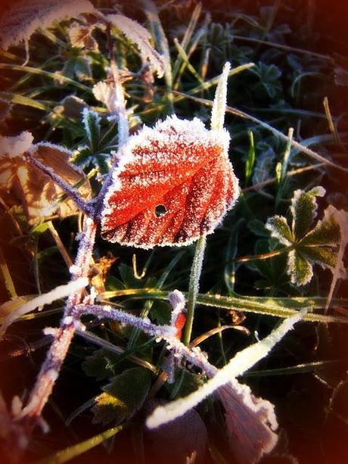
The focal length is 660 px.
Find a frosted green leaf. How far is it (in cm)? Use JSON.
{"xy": [122, 397], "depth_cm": 21.3}
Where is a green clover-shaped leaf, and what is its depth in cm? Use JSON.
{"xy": [310, 237], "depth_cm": 23.3}
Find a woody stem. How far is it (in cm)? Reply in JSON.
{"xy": [60, 336], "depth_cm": 19.5}
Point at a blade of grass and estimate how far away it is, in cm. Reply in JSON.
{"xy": [81, 447], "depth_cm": 20.0}
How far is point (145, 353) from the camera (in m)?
0.226
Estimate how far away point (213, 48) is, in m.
0.302
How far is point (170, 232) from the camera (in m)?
0.204
